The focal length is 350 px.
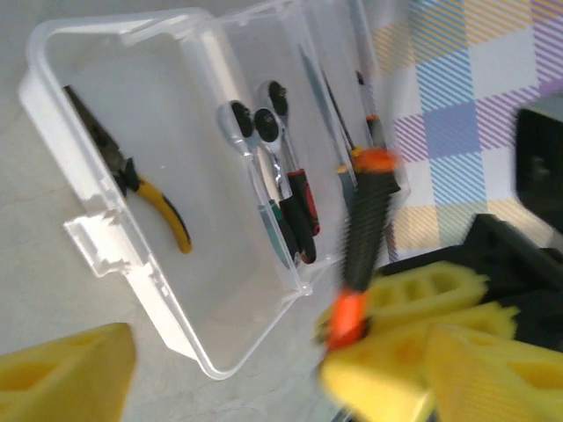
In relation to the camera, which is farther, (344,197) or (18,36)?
(344,197)

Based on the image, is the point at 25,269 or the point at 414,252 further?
the point at 414,252

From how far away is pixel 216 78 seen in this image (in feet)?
0.929

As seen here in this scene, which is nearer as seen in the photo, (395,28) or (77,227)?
(77,227)

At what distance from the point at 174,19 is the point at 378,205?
22.9 cm

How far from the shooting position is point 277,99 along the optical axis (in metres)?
0.304

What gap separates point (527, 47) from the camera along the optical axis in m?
0.528

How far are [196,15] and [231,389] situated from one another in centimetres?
35.0

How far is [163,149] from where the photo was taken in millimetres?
312

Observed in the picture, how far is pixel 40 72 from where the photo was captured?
0.186m

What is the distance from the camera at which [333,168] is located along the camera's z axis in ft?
1.092

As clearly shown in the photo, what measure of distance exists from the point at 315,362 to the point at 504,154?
0.461 metres

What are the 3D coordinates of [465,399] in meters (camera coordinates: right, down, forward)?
(0.041, 0.041, 0.075)

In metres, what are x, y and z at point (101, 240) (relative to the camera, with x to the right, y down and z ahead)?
(-0.123, 0.020, 0.242)

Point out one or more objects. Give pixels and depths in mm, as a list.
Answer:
- open case [53, 115]: 205 mm

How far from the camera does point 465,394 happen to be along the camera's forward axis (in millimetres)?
75

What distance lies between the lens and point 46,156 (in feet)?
0.807
